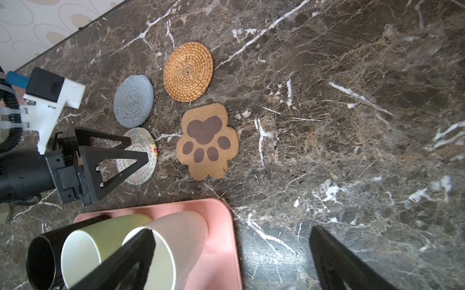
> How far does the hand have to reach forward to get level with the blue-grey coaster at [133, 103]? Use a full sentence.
Ignoring sideways offset, the blue-grey coaster at [133, 103] is ahead of the fingertips along the gripper's pointing direction by 27.5 cm.
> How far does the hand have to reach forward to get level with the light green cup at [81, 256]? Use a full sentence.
Ignoring sideways offset, the light green cup at [81, 256] is ahead of the fingertips along the gripper's pointing direction by 8.3 cm.
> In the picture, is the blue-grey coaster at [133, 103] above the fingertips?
Yes.
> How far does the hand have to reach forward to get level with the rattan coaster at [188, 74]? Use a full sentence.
Ignoring sideways offset, the rattan coaster at [188, 74] is ahead of the fingertips along the gripper's pointing direction by 26.0 cm.
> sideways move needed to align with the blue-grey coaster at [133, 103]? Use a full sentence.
The lateral move that lines the hand up with the blue-grey coaster at [133, 103] is 20.8 cm to the left.
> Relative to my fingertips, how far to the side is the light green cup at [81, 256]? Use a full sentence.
To be in line with the light green cup at [81, 256], the fingertips should slide 22.6 cm to the left.
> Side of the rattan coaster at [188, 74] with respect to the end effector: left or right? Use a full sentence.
With the gripper as reference, the rattan coaster at [188, 74] sits to the left.
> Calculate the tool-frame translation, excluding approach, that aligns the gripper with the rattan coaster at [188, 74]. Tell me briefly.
Go 8.3 cm to the left and 6.2 cm up.
